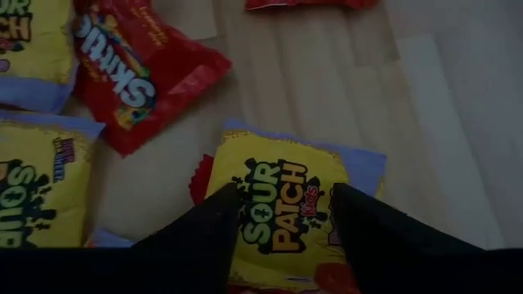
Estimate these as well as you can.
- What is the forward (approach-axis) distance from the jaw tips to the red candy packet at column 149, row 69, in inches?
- Roughly 1.1 in.
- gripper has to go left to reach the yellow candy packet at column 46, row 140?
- Yes.
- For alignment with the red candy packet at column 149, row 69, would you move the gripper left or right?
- Left, I think.
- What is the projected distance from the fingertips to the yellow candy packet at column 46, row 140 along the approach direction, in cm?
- About 1.4 cm, forward only.
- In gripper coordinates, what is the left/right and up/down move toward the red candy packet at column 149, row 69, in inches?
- Move 2.4 in to the left and 1.9 in up.
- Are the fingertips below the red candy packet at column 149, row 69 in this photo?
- Yes.
